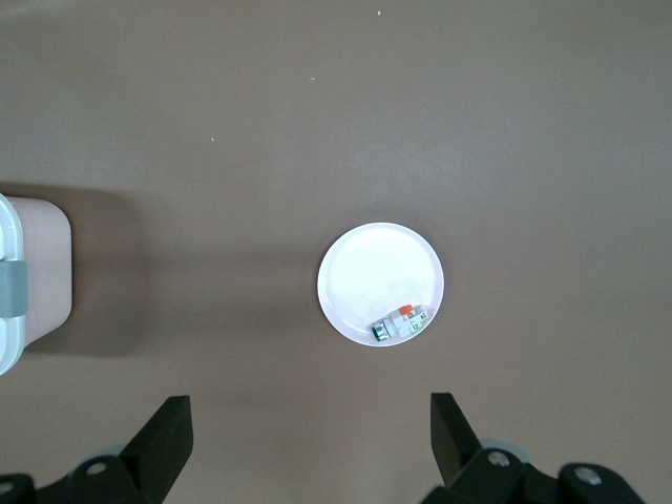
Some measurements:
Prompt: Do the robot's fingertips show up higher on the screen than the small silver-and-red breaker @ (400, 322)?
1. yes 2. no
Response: 2

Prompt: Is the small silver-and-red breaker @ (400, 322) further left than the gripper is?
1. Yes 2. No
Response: 2

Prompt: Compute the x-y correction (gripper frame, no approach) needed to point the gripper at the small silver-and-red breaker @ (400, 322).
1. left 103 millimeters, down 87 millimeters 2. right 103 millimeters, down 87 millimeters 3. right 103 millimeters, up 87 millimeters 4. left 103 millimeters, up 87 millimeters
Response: 2

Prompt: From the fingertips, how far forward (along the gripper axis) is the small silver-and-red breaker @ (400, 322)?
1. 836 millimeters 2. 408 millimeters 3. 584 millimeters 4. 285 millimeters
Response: 2

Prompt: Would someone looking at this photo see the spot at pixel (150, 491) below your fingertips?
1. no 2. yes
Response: 2

